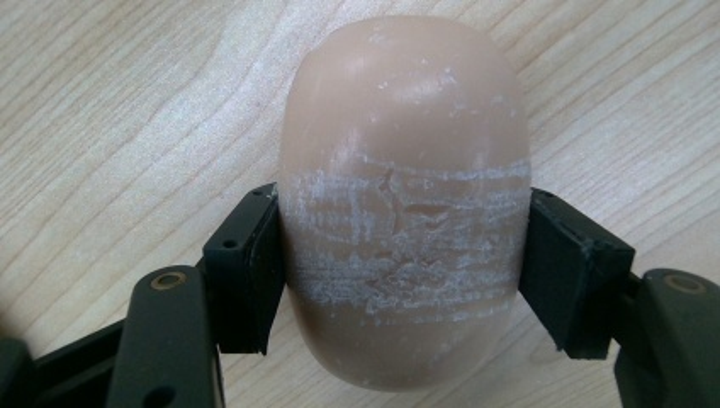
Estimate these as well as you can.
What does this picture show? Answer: A robot gripper's two black jaws are on either side of a rounded tan object with whitish scuff marks, over a light wood-grain surface.
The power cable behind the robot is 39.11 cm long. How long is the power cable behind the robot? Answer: The power cable is 39.11 cm long.
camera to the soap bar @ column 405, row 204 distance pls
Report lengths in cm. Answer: around 6.5 cm
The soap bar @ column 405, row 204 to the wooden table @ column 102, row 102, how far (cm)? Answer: around 8.7 cm
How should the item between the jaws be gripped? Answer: Gently, by its opposite sides.
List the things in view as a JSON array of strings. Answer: ["rounded tan object that looks like a bar of soap", "black gripper jaws", "light wood-grain surface"]
